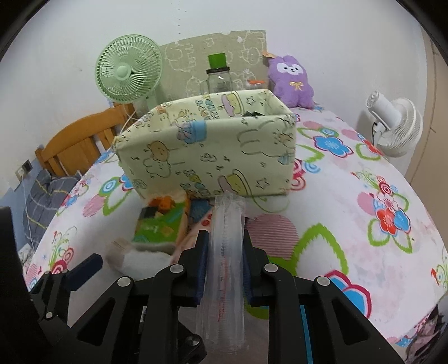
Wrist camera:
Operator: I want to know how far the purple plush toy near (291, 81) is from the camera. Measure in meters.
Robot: 0.422 meters
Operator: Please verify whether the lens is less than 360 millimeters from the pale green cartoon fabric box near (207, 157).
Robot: yes
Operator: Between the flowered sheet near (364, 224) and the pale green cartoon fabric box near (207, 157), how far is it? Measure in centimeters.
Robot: 19.1 centimeters
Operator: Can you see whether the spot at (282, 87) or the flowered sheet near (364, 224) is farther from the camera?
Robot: the spot at (282, 87)
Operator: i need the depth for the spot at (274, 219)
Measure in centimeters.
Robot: 17.6 centimeters
